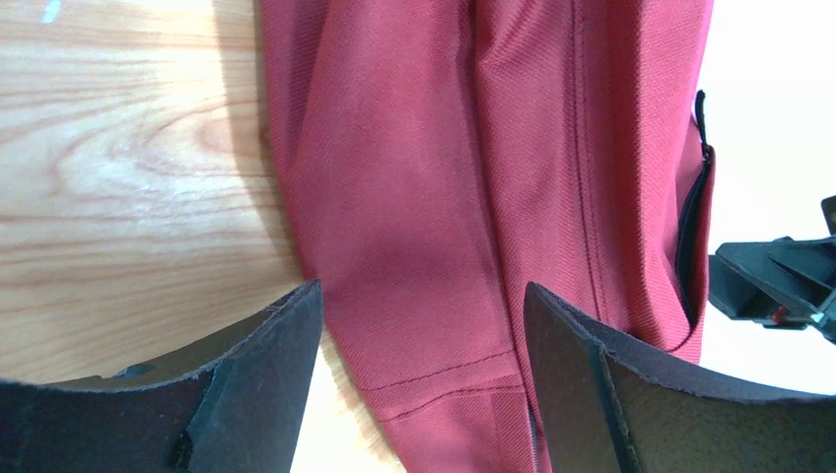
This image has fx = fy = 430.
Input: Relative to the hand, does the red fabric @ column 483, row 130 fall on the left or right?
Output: right
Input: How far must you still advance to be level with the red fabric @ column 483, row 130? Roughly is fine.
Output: approx. 4 centimetres
